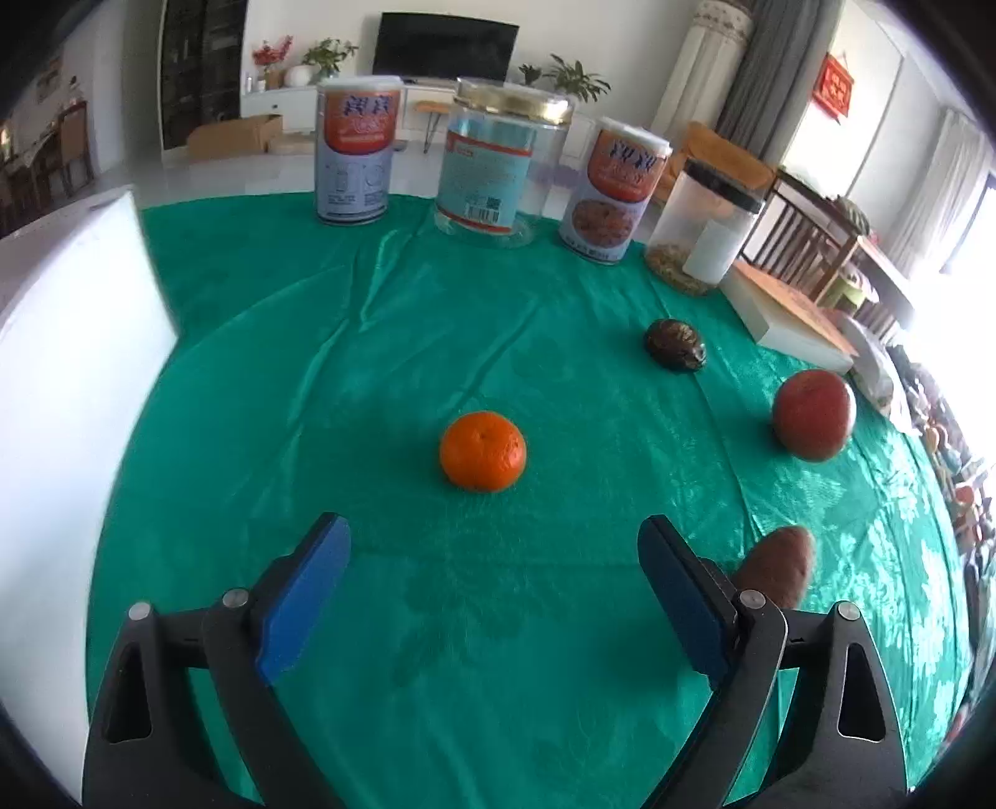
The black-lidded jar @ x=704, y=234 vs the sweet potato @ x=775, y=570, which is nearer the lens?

The sweet potato

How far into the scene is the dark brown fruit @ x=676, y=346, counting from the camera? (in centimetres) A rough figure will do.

Approx. 23 centimetres

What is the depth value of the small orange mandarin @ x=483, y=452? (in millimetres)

Approx. 148 millimetres

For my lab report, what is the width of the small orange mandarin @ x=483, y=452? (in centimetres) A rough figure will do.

Approx. 4 centimetres

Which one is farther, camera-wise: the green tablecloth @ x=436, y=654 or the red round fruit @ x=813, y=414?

The red round fruit

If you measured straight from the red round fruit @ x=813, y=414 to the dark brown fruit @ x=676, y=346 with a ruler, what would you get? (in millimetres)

Approx. 109 millimetres

